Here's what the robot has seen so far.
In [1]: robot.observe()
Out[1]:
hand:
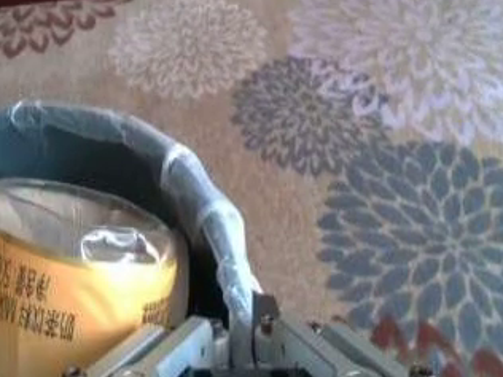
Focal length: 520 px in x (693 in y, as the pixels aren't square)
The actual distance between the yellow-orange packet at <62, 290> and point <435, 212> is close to 72 cm.
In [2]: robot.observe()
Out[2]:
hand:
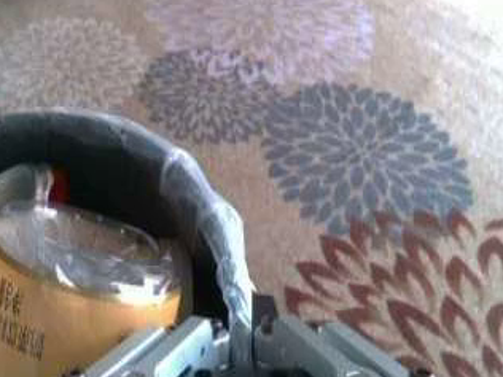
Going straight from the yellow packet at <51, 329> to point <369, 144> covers 87 cm.
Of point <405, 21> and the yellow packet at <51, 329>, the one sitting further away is point <405, 21>.
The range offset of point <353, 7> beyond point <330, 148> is 37 cm.
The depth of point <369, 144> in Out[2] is 96 cm.
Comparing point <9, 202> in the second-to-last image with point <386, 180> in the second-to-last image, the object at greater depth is point <386, 180> in the second-to-last image.
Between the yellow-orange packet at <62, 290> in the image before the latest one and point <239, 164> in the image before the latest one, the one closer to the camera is the yellow-orange packet at <62, 290> in the image before the latest one.
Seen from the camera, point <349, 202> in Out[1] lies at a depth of 79 cm.
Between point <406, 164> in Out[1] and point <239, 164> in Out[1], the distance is 26 cm.
